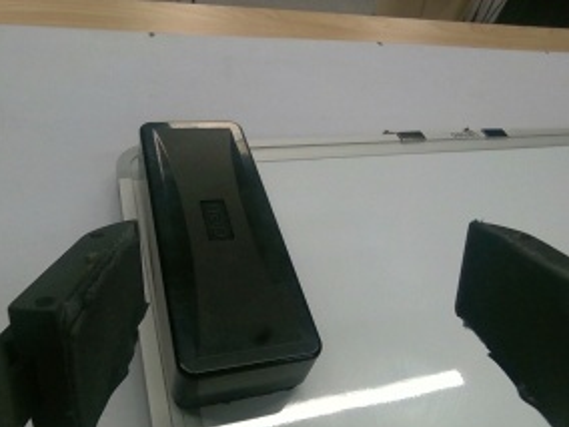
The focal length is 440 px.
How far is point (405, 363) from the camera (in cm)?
18.7
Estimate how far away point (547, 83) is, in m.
0.405
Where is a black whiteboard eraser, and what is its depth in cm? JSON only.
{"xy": [223, 249], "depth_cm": 16.6}
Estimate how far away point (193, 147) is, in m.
0.200
